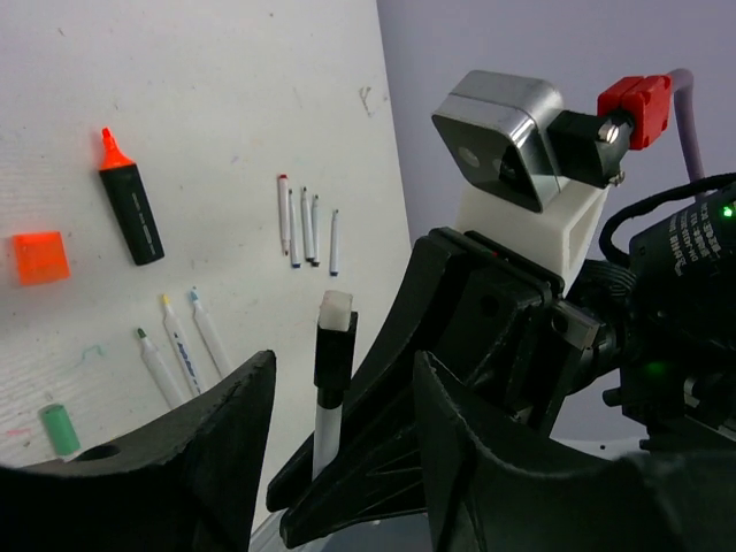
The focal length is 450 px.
Q: I'd like to know the distance between the pen at (327,428) and the surface at (214,291).
A. 29 cm
B. 20 cm
A: A
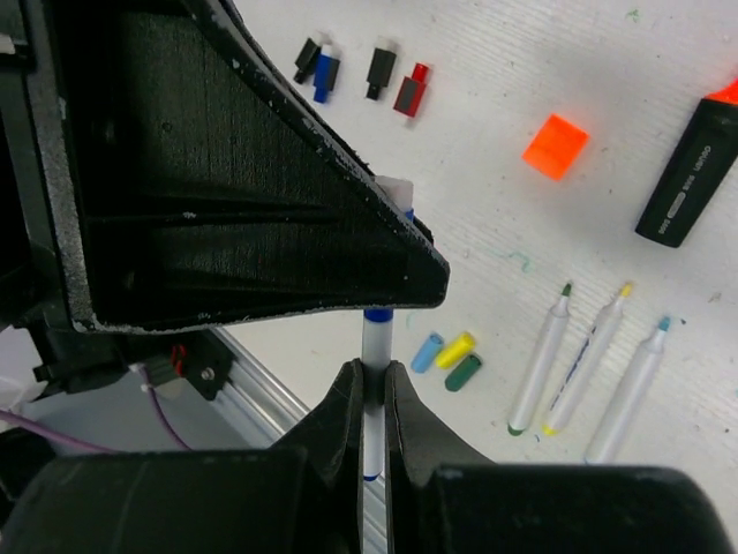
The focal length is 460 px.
Q: I'd like to know the distance between the surface at (634,391) and the surface at (670,184).
A. 12 cm
B. 23 cm
A: A
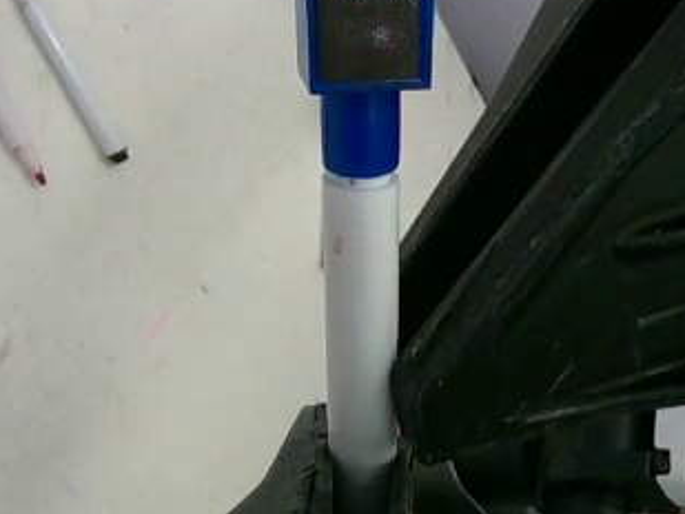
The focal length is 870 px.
Q: I'd like to know the distance between the surface at (89,116) and the black-tipped pen at (67,63).
A. 2 cm
B. 1 cm
A: A
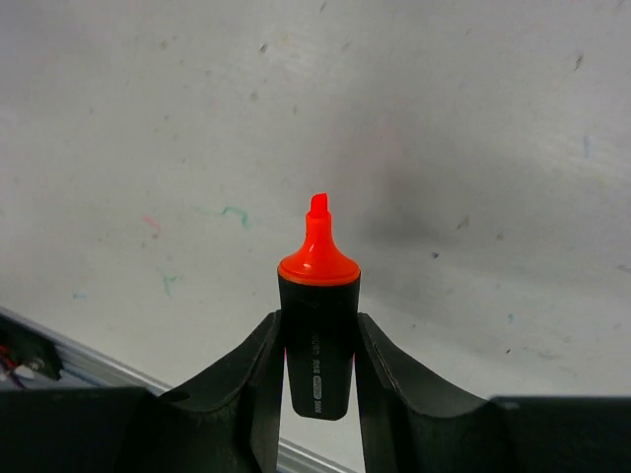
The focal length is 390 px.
Q: I'd like to know the distance between the thick black marker at (317,345) and the surface at (410,208).
A. 7 cm
B. 10 cm
C. 5 cm
A: A
